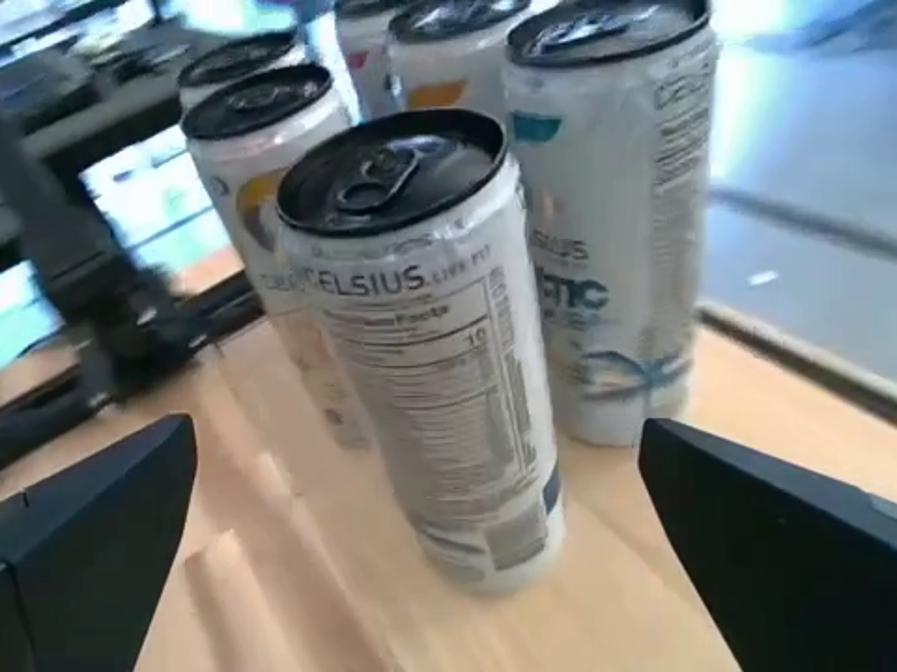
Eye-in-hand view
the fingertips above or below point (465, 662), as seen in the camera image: above
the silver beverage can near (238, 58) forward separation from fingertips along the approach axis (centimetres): 16.8
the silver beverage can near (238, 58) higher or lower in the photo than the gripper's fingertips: higher
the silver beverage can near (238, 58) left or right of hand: left
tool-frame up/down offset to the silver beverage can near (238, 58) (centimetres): up: 7.5
